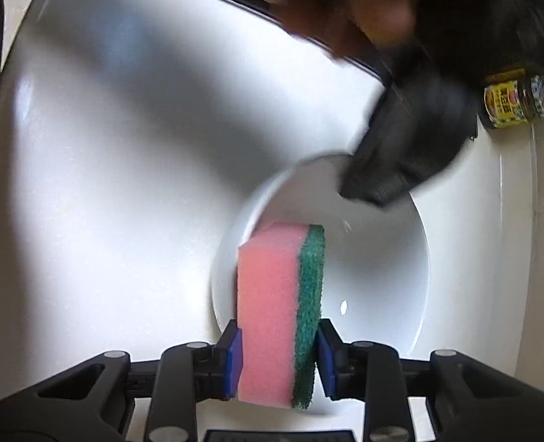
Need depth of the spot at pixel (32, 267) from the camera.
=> 16.4cm
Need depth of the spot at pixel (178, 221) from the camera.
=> 20.7cm
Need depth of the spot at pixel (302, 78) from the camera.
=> 25.7cm
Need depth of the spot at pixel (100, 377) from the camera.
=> 7.4cm
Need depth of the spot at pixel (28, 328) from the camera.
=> 16.0cm
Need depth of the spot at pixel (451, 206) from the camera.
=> 35.1cm
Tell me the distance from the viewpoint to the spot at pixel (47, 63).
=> 16.7cm
